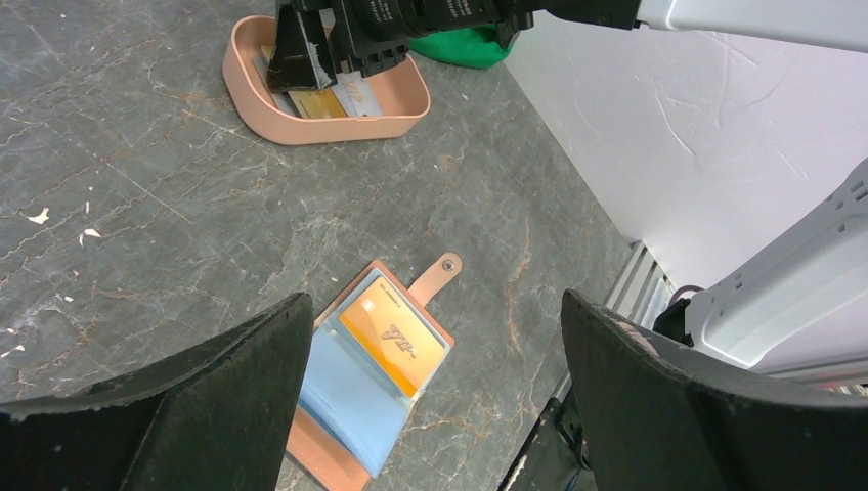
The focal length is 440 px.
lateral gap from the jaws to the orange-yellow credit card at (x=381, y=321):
4.4 cm to the left.
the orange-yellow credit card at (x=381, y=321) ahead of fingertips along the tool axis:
9.6 cm.
